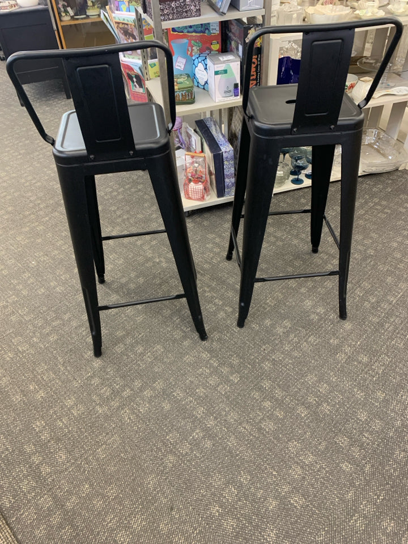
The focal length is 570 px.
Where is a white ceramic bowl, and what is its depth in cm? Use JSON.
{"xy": [327, 13], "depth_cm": 219.8}
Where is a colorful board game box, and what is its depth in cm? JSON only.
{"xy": [198, 37], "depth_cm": 225.6}
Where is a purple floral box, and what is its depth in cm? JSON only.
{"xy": [225, 156], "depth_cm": 229.9}
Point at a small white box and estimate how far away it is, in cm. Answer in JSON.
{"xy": [224, 76], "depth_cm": 217.0}
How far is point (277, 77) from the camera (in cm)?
231.0
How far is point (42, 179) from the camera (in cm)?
278.2
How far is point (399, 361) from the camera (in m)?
1.92
